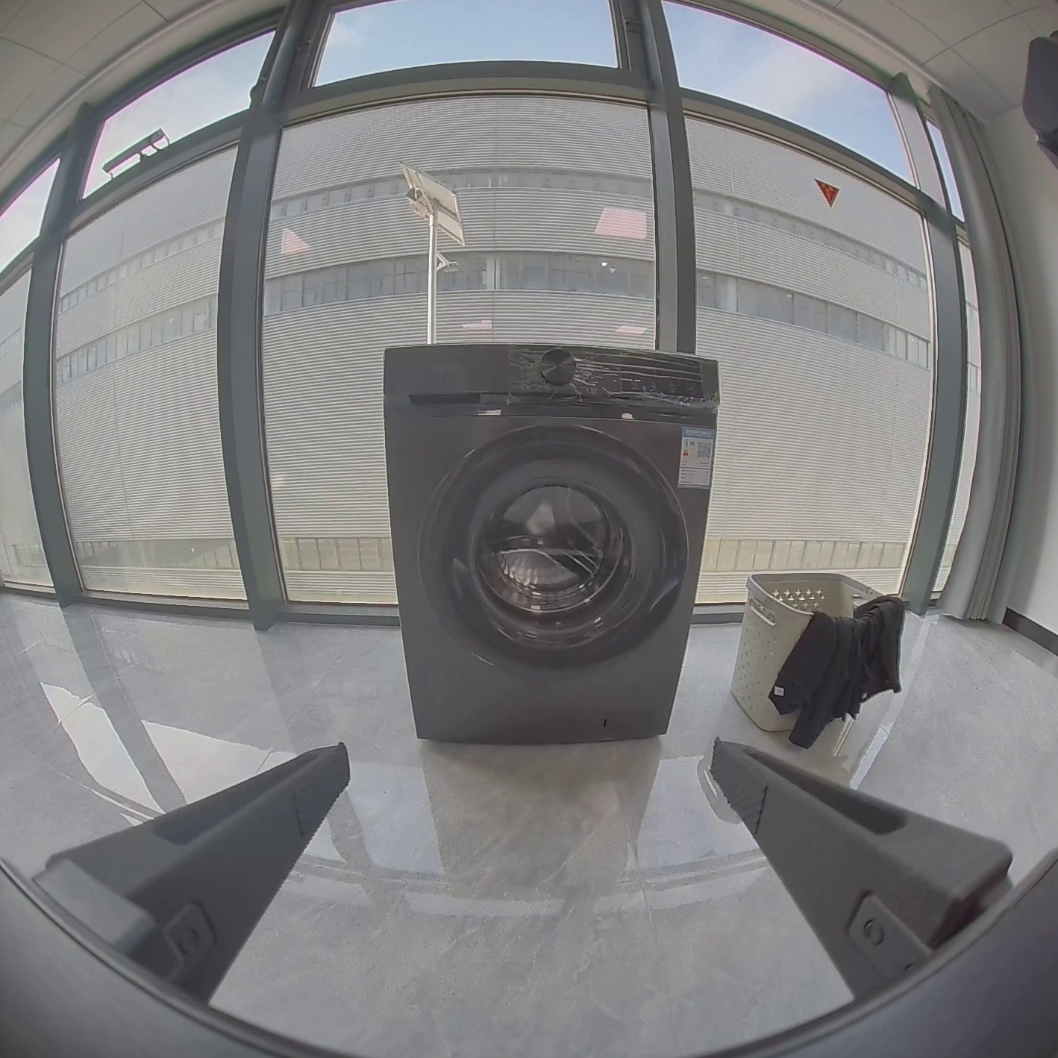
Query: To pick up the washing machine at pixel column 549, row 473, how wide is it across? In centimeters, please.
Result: 57.2 cm or so.
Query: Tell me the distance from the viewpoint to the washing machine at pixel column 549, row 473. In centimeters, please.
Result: That's 62.7 cm.
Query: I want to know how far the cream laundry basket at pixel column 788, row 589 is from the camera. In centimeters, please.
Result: Roughly 97.0 cm.
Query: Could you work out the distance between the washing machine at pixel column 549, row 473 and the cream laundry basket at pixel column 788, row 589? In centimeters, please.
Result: Roughly 82.4 cm.
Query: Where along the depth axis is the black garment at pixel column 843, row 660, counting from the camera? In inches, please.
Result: 27.2 in or so.
